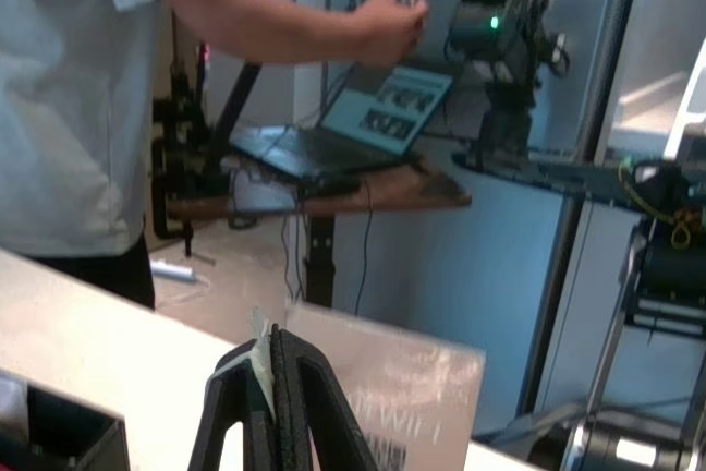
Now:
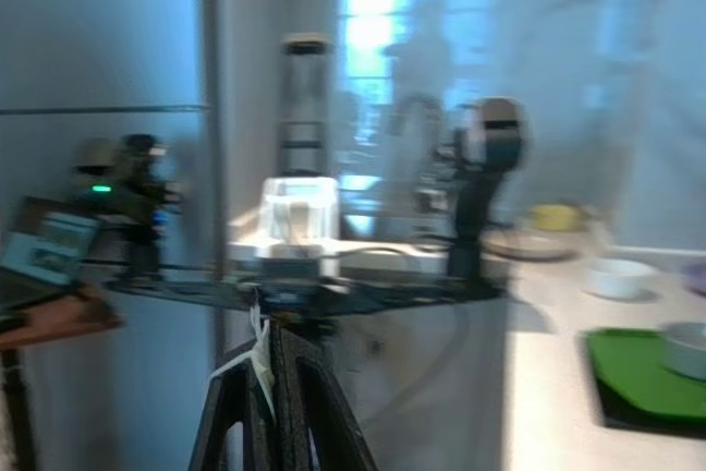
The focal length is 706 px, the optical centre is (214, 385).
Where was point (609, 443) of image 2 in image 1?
out of view
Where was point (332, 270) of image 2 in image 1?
out of view
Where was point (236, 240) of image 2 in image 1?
[621, 121]
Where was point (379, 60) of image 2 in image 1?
out of view
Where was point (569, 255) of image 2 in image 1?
out of view
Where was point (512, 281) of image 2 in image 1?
out of view
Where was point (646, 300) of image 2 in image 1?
out of view
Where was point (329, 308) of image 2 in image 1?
out of view
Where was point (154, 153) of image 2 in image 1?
out of view
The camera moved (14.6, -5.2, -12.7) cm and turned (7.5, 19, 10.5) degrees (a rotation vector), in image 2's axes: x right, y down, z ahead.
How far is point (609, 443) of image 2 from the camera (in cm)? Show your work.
In image 1: out of view, so can't triangulate
Depth ≈ 78.2 cm
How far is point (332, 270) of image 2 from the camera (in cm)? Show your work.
In image 1: out of view, so can't triangulate
Depth ≈ 130.0 cm
